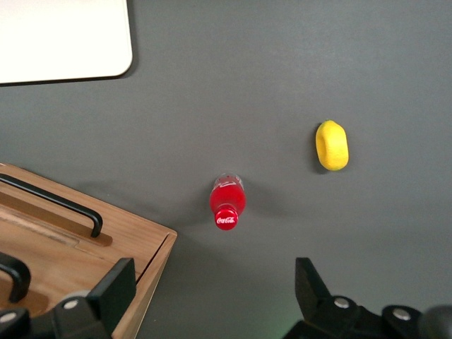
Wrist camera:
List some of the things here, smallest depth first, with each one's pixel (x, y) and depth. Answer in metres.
1. wooden drawer cabinet: [58, 249]; 0.322 m
2. red Coca-Cola bottle: [227, 198]; 0.361 m
3. white rectangular board: [40, 40]; 0.454 m

